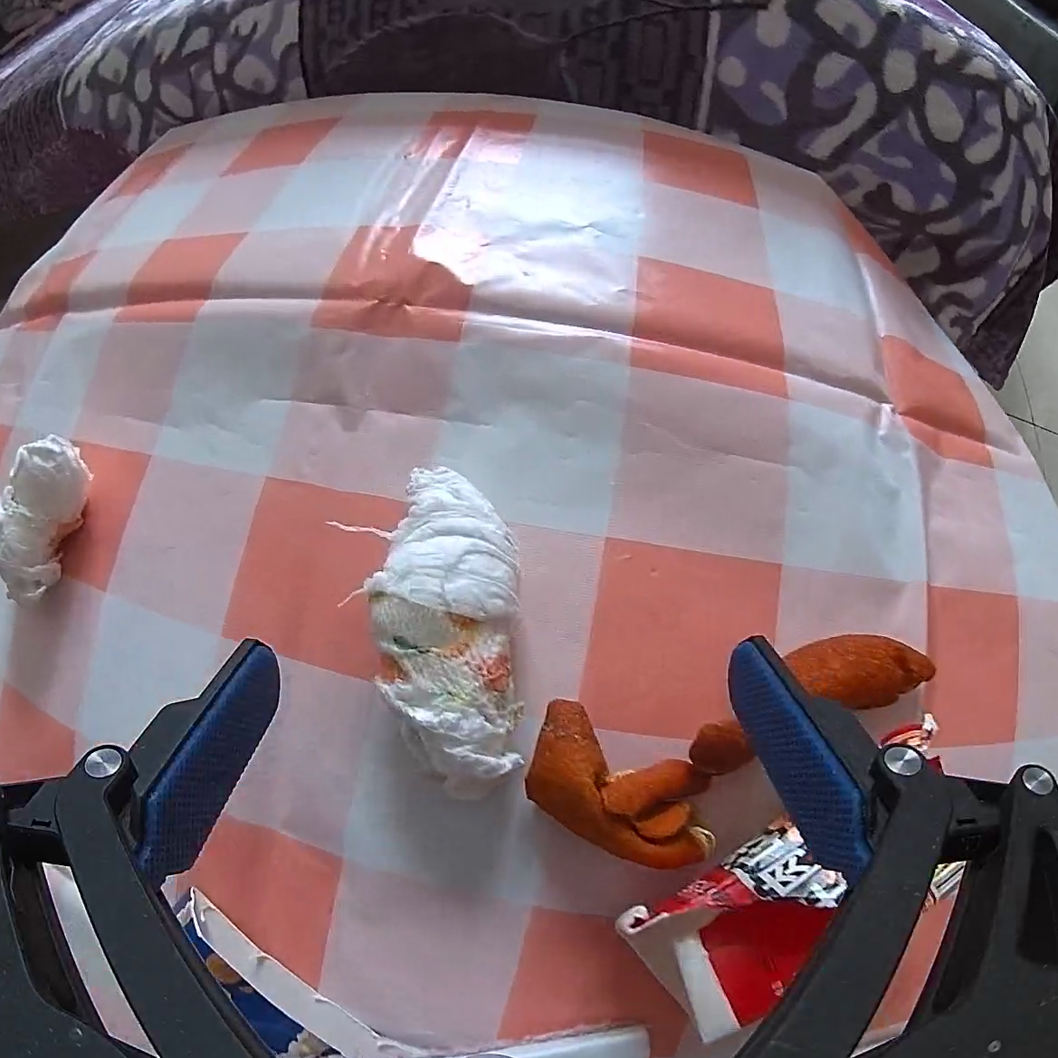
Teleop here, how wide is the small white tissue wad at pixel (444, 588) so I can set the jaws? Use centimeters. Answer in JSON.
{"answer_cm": 3.4}
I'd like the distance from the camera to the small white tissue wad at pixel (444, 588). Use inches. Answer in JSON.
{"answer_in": 5.2}
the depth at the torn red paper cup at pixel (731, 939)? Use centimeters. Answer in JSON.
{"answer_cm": 9.2}
